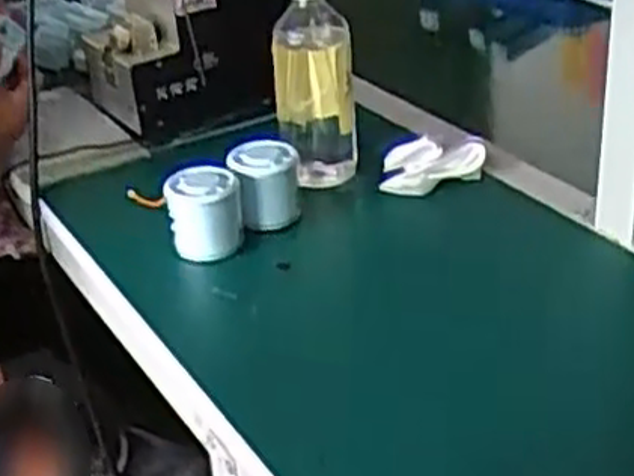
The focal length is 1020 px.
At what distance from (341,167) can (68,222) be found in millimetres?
243

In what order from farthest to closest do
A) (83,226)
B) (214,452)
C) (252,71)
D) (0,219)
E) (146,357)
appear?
(0,219)
(252,71)
(83,226)
(146,357)
(214,452)

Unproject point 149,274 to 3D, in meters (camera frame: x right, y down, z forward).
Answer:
(-0.134, 0.030, 0.822)

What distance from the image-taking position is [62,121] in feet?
3.763

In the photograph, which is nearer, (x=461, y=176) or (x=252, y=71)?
(x=461, y=176)

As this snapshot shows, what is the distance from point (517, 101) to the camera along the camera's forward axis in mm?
1298

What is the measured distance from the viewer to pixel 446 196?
86.7 centimetres

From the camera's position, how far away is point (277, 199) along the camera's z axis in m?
0.830

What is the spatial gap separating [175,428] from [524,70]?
663mm

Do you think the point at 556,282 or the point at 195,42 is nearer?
the point at 556,282

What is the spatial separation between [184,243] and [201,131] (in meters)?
0.198

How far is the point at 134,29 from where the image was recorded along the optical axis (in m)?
1.051

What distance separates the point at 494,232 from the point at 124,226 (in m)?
0.300

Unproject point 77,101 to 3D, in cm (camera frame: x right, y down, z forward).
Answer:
(-26.6, -15.1, 113.5)

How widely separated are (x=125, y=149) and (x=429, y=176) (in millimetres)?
301

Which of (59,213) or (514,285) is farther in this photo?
(59,213)

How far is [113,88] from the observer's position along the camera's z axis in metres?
1.061

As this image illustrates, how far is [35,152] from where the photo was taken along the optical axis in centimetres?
92.7

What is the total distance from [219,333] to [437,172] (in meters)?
0.245

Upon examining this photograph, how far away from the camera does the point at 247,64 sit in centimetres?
100.5

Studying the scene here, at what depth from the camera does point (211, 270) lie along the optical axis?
806mm

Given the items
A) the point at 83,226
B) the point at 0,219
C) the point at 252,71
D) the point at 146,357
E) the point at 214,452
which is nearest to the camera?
the point at 214,452

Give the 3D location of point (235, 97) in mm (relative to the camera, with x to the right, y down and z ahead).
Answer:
(-81, -140, 1018)
